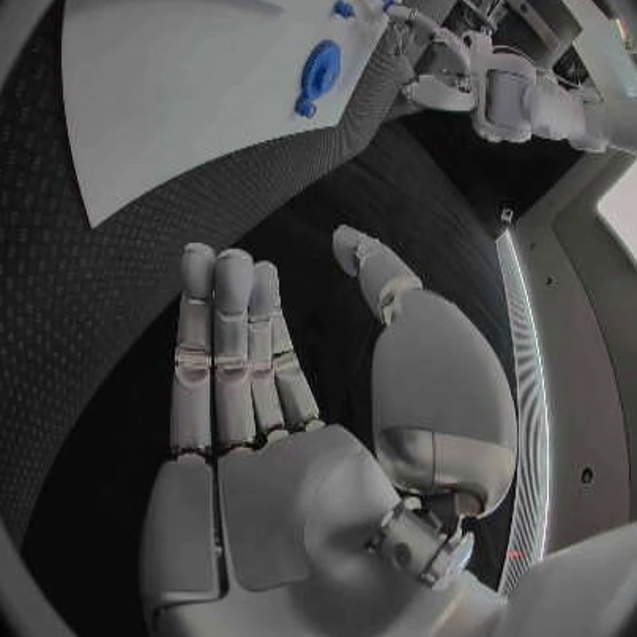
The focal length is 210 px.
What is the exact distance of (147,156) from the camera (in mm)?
100

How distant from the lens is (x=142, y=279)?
6.35 inches

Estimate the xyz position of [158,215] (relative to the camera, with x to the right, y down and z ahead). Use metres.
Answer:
(-0.137, -0.069, 0.143)

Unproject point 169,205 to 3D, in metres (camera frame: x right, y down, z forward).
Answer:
(-0.131, -0.077, 0.148)

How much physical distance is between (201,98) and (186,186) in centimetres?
6.6

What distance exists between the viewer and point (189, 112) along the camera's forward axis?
106 millimetres

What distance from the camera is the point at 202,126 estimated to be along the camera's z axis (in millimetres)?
123

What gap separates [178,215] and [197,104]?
3.34 inches

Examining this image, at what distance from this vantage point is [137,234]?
13.3cm

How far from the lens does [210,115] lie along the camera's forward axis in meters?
0.122

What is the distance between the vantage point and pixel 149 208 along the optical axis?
130 mm

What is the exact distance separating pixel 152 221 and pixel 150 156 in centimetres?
5.1

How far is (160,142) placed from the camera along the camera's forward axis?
10.2cm

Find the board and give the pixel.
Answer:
(191, 70)
